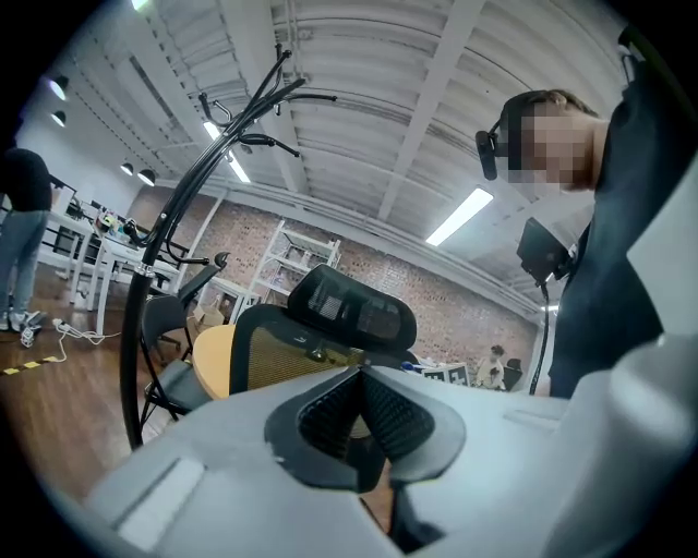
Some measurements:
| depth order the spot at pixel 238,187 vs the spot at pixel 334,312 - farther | spot at pixel 238,187 |
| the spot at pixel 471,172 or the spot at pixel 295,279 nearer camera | spot at pixel 471,172 |
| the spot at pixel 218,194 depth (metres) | 2.97 |
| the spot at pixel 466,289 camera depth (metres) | 3.08 |
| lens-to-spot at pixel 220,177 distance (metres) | 2.70 |
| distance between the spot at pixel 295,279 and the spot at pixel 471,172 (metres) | 3.05 |
